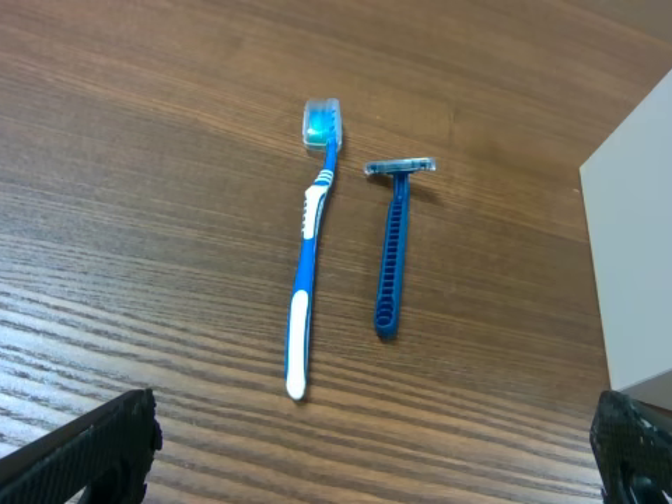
<question>Report the distance the blue disposable razor at [399, 168] lies ahead of the fingertips along the gripper's heading. (in metres)</question>
<answer>0.20</answer>
<question>Operator question: how far should I jog the arm left/right and up/down to center on the blue-and-white toothbrush at [322, 125]? (in metres)</question>
<answer>left 0.03, up 0.02</answer>
<question>The blue disposable razor at [399, 168], left of the hand or right of it?</question>
<answer>right</answer>
<question>Still short of the blue-and-white toothbrush at [322, 125] after the jaws advance 0.5 m straight ahead? (yes/no)</question>
<answer>no</answer>
